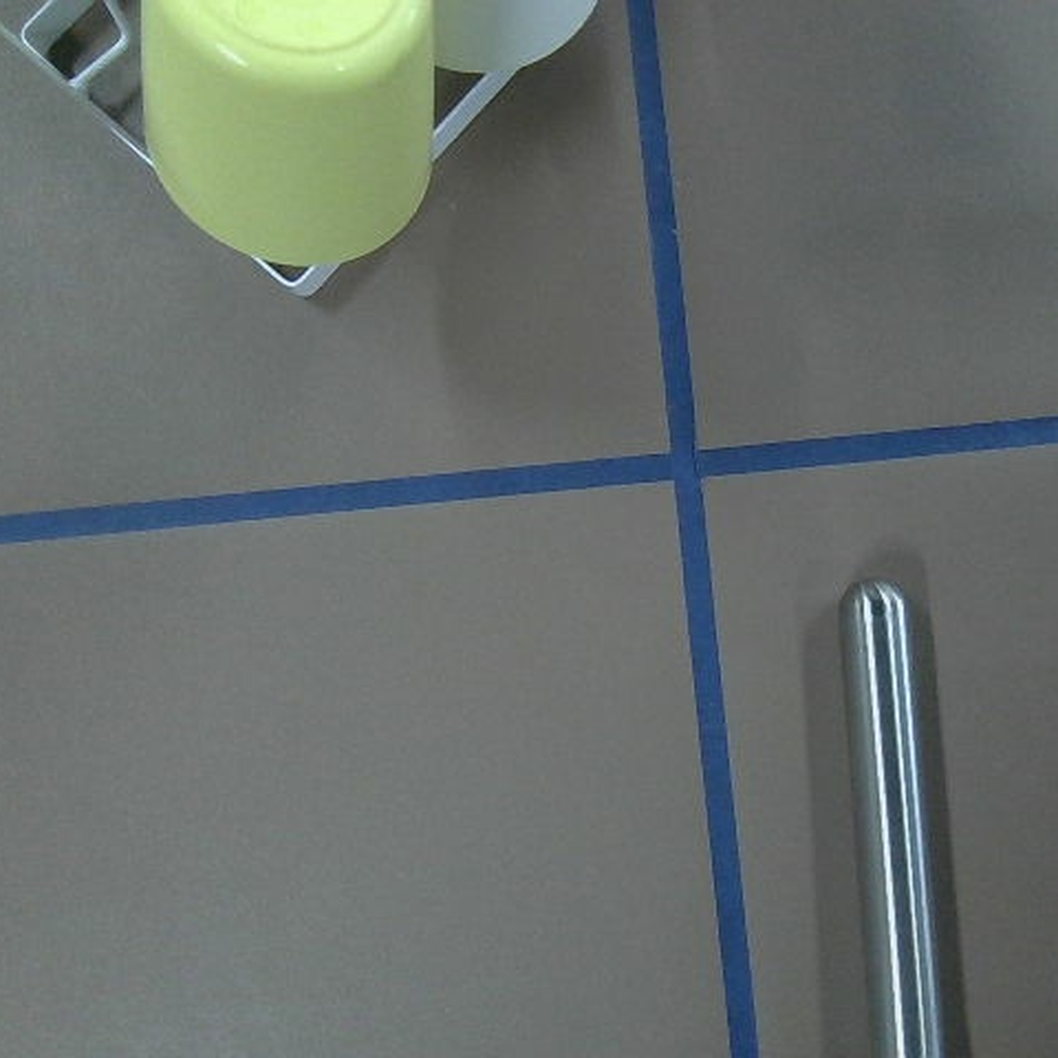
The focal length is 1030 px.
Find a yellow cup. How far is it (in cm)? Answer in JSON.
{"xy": [287, 109], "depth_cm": 22.2}
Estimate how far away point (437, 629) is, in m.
0.362
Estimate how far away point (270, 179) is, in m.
0.247
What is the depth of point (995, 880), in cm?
36.5
